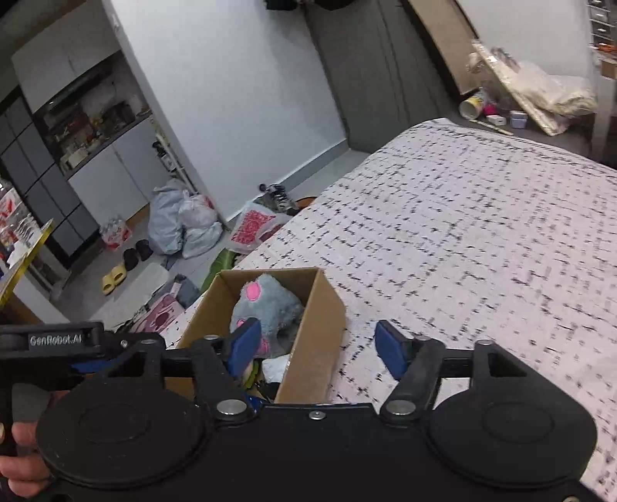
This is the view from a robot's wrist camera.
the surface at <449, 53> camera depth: 62 cm.
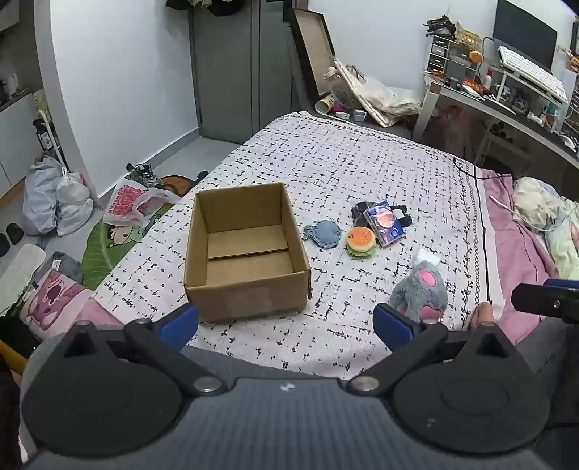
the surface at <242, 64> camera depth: 131 cm.
